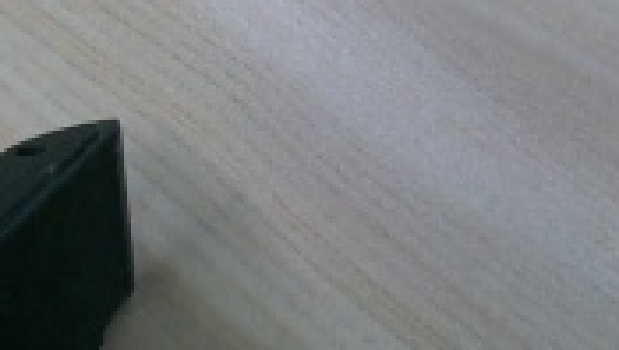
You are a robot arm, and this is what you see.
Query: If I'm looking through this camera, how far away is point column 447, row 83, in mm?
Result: Approximately 109 mm
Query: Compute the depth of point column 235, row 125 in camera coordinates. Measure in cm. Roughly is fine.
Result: Approximately 11 cm
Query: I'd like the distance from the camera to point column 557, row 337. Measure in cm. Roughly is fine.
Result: Approximately 9 cm
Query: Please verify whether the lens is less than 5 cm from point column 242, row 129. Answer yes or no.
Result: No
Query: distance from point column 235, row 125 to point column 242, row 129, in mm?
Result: Approximately 1 mm
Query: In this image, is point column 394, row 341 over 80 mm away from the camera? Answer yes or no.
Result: Yes
